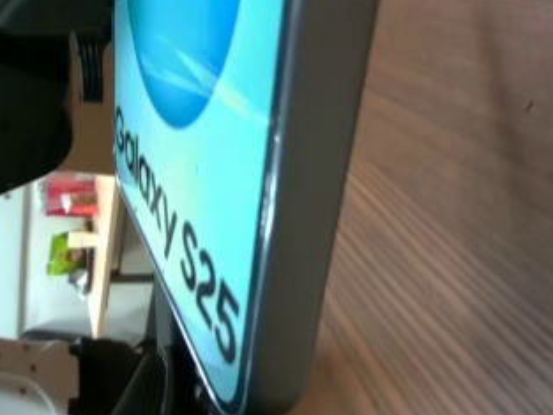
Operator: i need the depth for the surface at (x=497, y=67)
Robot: 10.3 in
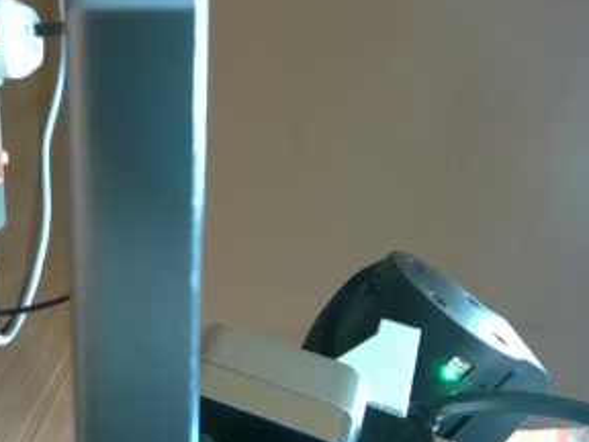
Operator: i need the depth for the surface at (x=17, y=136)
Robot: 20.7 in
